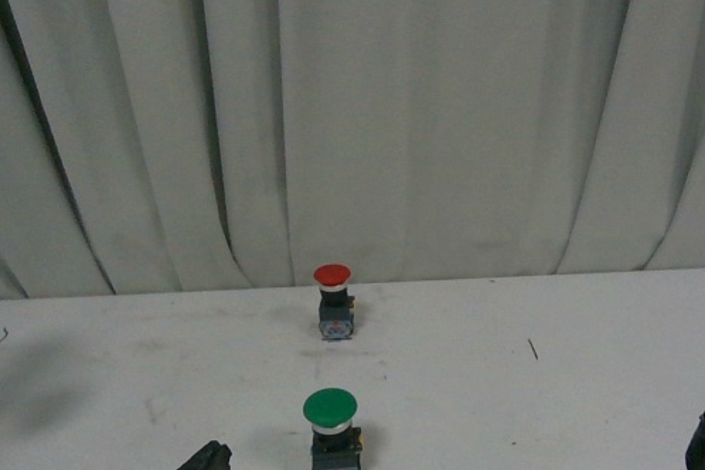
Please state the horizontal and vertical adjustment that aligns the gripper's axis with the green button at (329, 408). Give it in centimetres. left 5.3 centimetres and down 18.8 centimetres
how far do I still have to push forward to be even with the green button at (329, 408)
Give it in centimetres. 23.9 centimetres
